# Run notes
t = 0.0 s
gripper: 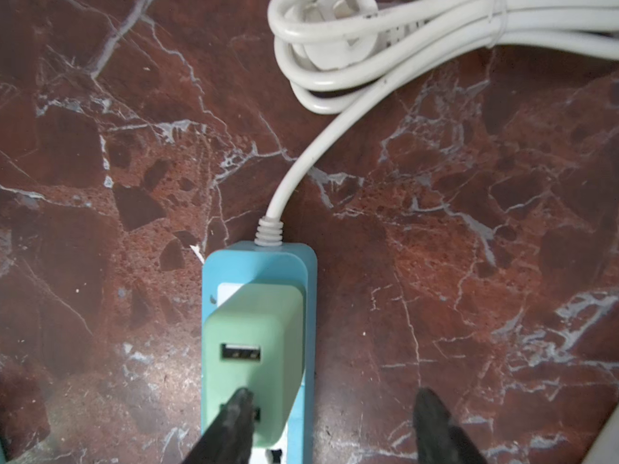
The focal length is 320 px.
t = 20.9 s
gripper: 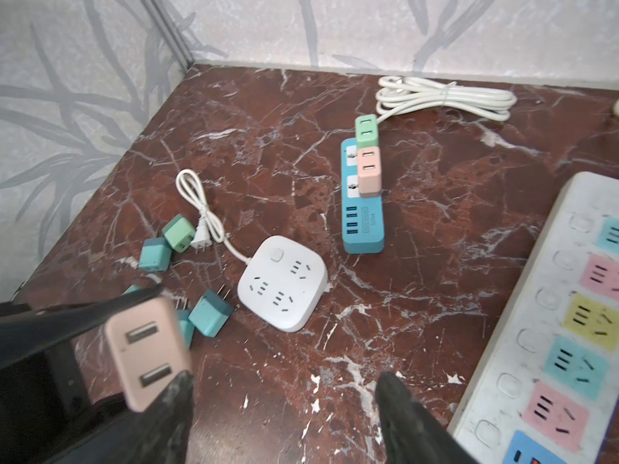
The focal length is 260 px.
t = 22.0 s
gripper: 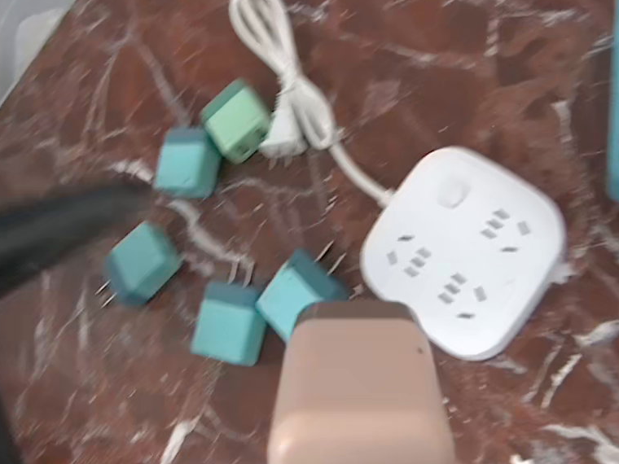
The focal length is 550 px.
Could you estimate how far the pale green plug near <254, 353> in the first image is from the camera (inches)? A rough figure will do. ~4 inches.
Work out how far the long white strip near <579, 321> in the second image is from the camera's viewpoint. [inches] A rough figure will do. ~10 inches.
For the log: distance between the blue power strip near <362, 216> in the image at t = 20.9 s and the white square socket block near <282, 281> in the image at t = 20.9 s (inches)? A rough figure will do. ~5 inches.
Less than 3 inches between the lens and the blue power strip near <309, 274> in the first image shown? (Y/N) N.
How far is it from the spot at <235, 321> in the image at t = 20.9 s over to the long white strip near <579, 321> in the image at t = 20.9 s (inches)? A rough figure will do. ~14 inches.
